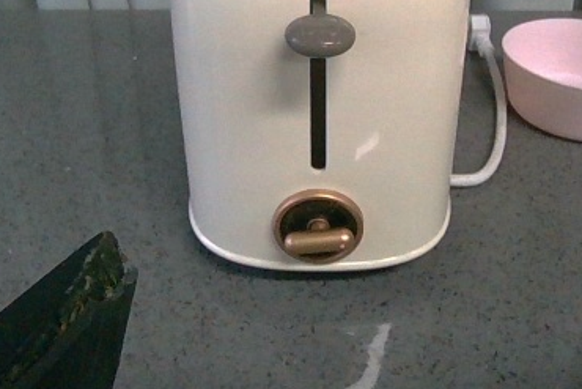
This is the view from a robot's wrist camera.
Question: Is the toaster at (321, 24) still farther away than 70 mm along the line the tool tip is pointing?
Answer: yes

